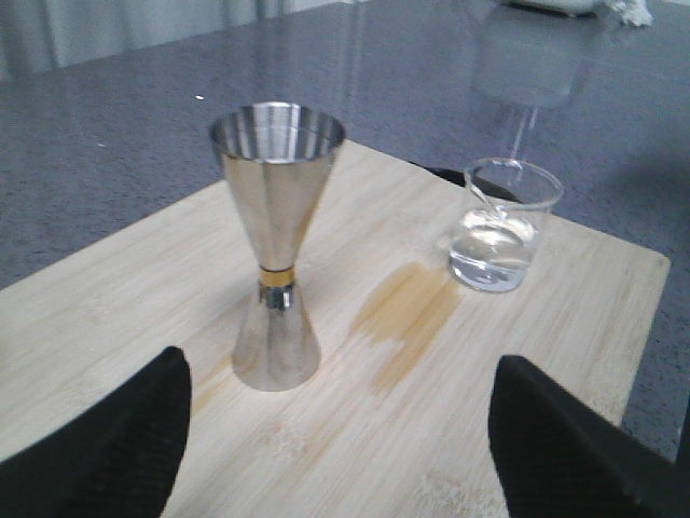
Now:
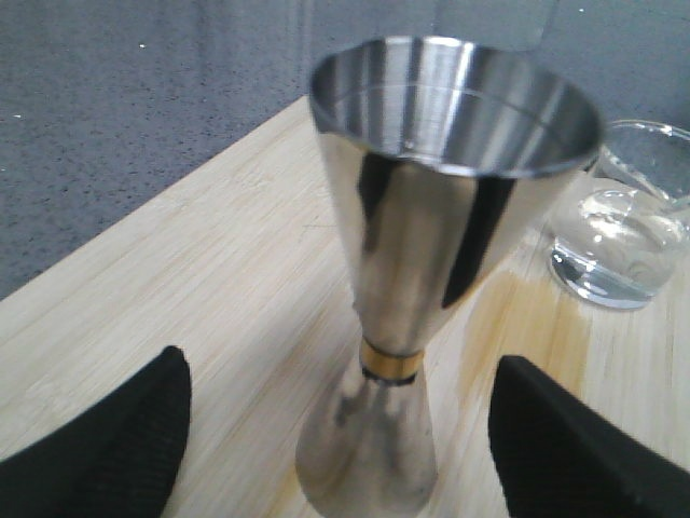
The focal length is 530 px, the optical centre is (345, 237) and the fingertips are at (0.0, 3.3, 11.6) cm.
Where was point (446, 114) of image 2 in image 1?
[289, 140]
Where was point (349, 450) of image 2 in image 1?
[258, 340]
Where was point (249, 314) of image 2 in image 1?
[226, 273]
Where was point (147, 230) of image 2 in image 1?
[171, 220]
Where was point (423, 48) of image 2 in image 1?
[273, 109]
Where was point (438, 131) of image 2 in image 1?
[284, 147]
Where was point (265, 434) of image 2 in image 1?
[217, 337]
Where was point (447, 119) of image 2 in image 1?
[288, 141]
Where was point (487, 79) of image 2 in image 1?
[306, 122]
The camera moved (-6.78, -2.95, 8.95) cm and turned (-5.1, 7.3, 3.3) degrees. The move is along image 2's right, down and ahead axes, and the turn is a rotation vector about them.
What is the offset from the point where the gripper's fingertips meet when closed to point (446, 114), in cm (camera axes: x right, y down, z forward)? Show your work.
In image 1: (289, 140)
Lens distortion: small
Corrected for the turn = (289, 140) rotated by (5.1, -7.3, -3.3) degrees = (210, 93)
Disparity in x = 210 - 446 = -236 px
Pixels from centre = 210 - 345 = -135 px
Depth = (focal length · move right - pixels from centre · move ahead) / disparity = (530 · (-6.78) - (-135) · 8.95) / (-236) = (-3593.4 - (-1208.25)) / (-236) = -2385.15 / (-236) = 10.1 cm
Right of the camera = (x - centre x) · depth / focal length = (446 - 345) · 10.1 / 530 = 1.9 cm
Down from the camera = (y - centre y) · depth / focal length = (114 - 237) · 10.1 / 530 = -2.3 cm
Offset = (right, down, depth) - fingertips = (1.9, -2.3, 10.1) - (0.0, 3.3, 11.6) = (1.9, -5.6, -1.5) cm
Between the fingers? no
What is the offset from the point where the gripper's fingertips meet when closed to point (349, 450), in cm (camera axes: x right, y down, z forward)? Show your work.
In image 1: (258, 340)
Lens distortion: small
Corrected for the turn = (258, 340) rotated by (5.1, -7.3, -3.3) degrees = (193, 301)
Disparity in x = 193 - 349 = -156 px
Pixels from centre = 193 - 345 = -152 px
Depth = (focal length · move right - pixels from centre · move ahead) / disparity = (530 · (-6.78) - (-152) · 8.95) / (-156) = (-3593.4 - (-1360.4)) / (-156) = -2233 / (-156) = 14.3 cm
Right of the camera = (x - centre x) · depth / focal length = (349 - 345) · 14.3 / 530 = 0.1 cm
Down from the camera = (y - centre y) · depth / focal length = (450 - 237) · 14.3 / 530 = 5.7 cm
Offset = (right, down, depth) - fingertips = (0.1, 5.7, 14.3) - (0.0, 3.3, 11.6) = (0.1, 2.4, 2.7) cm
Between the fingers? no
